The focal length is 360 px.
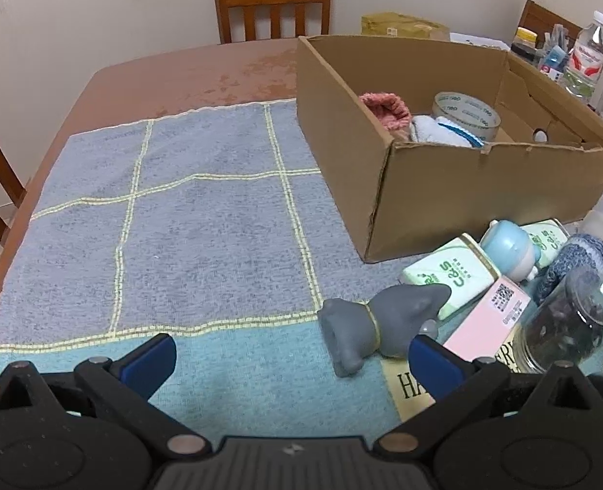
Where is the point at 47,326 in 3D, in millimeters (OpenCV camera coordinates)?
(-191, 61, 219)

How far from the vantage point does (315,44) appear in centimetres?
33.3

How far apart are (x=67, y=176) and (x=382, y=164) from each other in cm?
33.7

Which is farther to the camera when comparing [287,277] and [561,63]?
[561,63]

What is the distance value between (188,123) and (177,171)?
9.7 cm

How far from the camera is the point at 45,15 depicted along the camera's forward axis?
0.80 metres

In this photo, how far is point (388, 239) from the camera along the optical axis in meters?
0.25

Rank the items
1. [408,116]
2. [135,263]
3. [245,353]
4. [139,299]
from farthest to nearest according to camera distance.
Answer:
1. [408,116]
2. [135,263]
3. [139,299]
4. [245,353]

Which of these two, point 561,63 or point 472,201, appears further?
point 561,63

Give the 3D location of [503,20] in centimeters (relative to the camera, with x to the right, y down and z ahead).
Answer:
(88.6, -98.1, 116.6)

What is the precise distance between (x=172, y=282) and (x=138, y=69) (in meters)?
0.50

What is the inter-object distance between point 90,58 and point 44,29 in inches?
8.57

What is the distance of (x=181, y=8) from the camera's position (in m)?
0.96

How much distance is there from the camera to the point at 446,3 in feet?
3.63

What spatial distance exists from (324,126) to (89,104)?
15.89 inches

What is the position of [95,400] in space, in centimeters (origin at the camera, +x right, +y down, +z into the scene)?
(-5.1, 3.9, 7.4)

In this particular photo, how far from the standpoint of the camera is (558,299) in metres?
0.18

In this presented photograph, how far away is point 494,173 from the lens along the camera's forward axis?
0.711 feet

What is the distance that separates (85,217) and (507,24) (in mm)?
1710

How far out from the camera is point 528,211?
0.26 metres

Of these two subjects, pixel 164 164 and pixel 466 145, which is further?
pixel 164 164

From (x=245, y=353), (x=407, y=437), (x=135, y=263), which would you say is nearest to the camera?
(x=407, y=437)

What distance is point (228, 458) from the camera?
0.05 m
